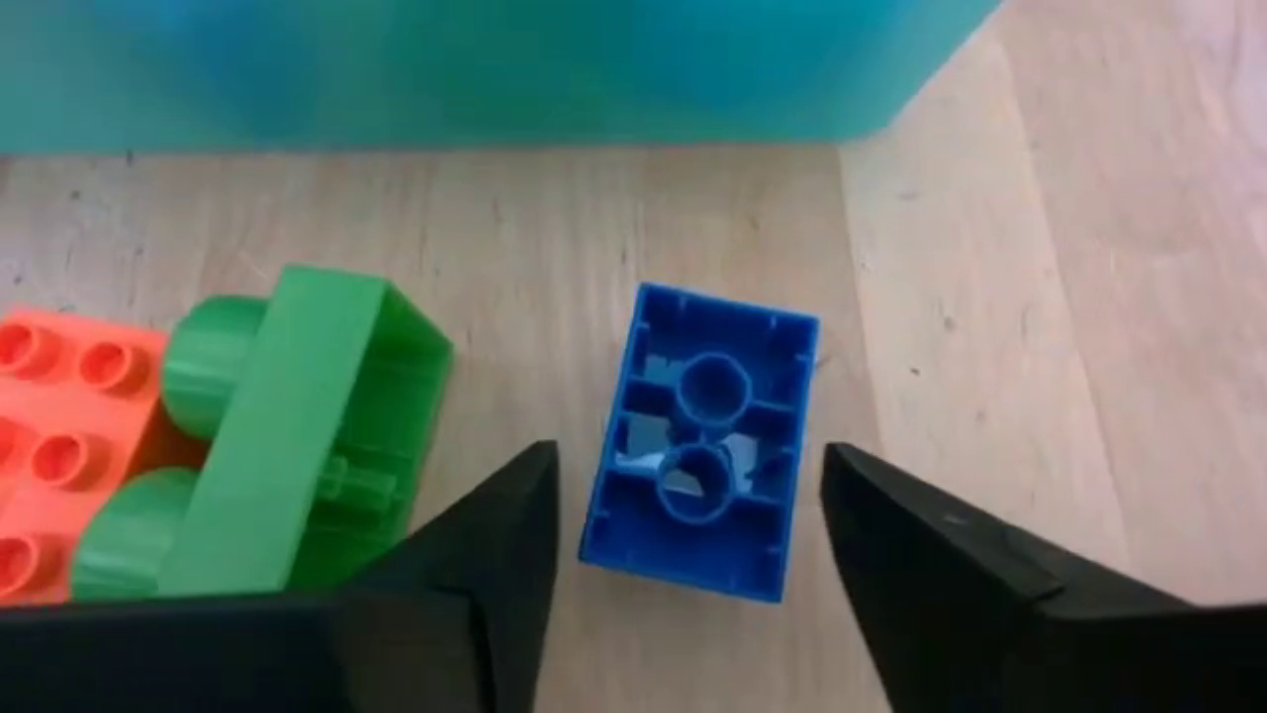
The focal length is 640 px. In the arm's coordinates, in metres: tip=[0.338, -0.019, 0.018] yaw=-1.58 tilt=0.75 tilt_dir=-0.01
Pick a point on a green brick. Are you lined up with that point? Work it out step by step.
Green brick: pixel (297, 436)
Going straight down, the gripper lands at: (699, 473)
Error right in the image ≈ -0.061 m
Error up in the image ≈ 0.001 m
Image right, in the arm's axes = (cos(yaw), sin(yaw)) = (cos(-1.58), sin(-1.58)) = (-0.009, -1.000)
Image up, in the arm's axes = (-sin(yaw), cos(yaw)) = (1.000, -0.009)
Move = error right × image right + error up × image up = -0.061 × (-0.009, -1.000) + 0.001 × (1.000, -0.009) = (0.002, 0.061) m
New position = tip + move = (0.338, -0.019) + (0.002, 0.061) = (0.340, 0.042) m
Length of the move = √(0.002² + 0.061²) = 0.061 m
Lined up (within 0.02 m)? 0.061 ≥ 0.02, so no
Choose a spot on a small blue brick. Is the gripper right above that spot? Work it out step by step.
Small blue brick: pixel (705, 440)
Going straight down, the gripper lands at: (699, 473)
Error right in the image ≈ 0.000 m
Error up in the image ≈ 0.003 m
Image right, in the arm's axes = (cos(yaw), sin(yaw)) = (cos(-1.58), sin(-1.58)) = (-0.009, -1.000)
Image up, in the arm's axes = (-sin(yaw), cos(yaw)) = (1.000, -0.009)
Move = error right × image right + error up × image up = 0.000 × (-0.009, -1.000) + 0.003 × (1.000, -0.009) = (0.003, 0.000) m
New position = tip + move = (0.338, -0.019) + (0.003, 0.000) = (0.341, -0.019) m
Length of the move = √(0.003² + 0.000²) = 0.003 m
Lined up (within 0.02 m)? 0.003 < 0.02, so yes
